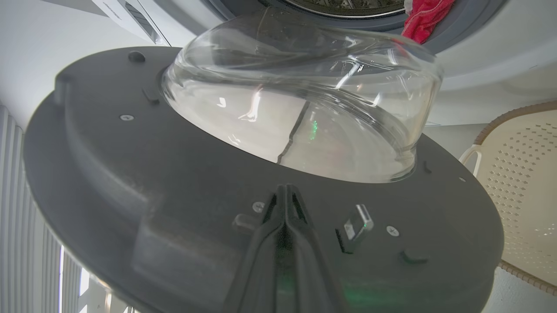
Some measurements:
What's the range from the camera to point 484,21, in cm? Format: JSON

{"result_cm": 21.2}

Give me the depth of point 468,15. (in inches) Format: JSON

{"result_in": 8.7}

